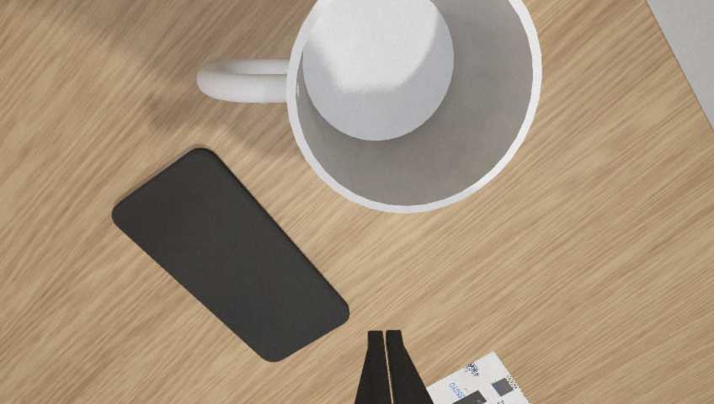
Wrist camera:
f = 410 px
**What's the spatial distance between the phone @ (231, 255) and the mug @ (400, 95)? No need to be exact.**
Around 14cm.

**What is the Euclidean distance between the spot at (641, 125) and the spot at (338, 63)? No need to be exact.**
Around 18cm.

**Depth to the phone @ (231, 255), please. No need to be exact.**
Around 24cm.

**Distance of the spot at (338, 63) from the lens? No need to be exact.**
Around 21cm.

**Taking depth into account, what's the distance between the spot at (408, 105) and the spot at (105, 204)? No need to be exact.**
Around 18cm.

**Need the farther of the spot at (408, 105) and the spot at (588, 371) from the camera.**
The spot at (588, 371).

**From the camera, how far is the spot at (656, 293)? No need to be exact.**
Around 30cm.

